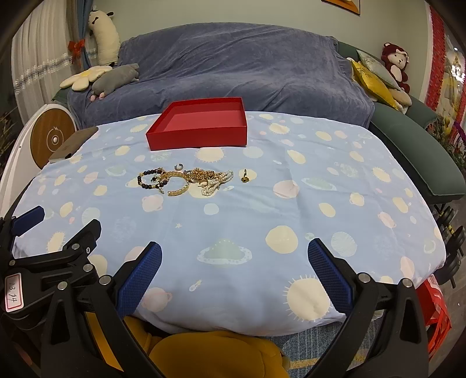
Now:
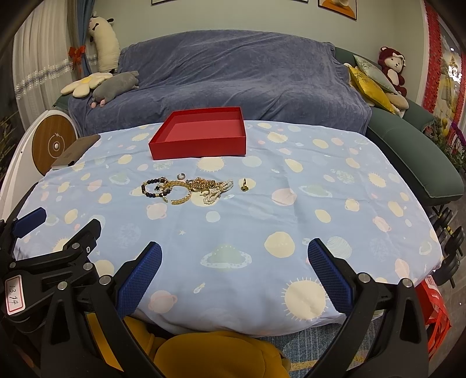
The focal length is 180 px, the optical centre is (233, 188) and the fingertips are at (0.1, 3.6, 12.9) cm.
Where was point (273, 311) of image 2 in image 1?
[274, 311]
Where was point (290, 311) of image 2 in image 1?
[292, 311]
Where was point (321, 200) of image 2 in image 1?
[325, 193]
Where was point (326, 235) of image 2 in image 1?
[329, 231]
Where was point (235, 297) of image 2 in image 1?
[234, 295]
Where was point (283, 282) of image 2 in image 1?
[285, 279]
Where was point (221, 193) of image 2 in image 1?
[220, 184]
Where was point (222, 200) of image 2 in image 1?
[221, 192]
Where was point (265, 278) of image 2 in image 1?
[266, 275]
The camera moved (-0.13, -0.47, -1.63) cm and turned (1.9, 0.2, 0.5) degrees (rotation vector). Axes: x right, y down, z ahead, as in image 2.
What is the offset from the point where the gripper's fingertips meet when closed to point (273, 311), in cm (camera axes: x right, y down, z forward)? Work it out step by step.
In image 1: (274, 311)
Lens distortion: too large to triangulate
Depth ≈ 18.4 cm
Right of the camera ≈ 5.1 cm
Down from the camera ≈ 15.6 cm
Offset = (right, down, depth) - fingertips = (5.1, 15.6, 18.4) - (0.1, 3.6, 12.9) = (5.0, 12.0, 5.5) cm
Between the fingers? no
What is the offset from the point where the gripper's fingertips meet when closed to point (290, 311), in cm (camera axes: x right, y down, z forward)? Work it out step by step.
In image 1: (292, 311)
Lens distortion: too large to triangulate
Depth ≈ 18.2 cm
Right of the camera ≈ 7.3 cm
Down from the camera ≈ 15.9 cm
Offset = (right, down, depth) - fingertips = (7.3, 15.9, 18.2) - (0.1, 3.6, 12.9) = (7.2, 12.3, 5.3) cm
Between the fingers? no
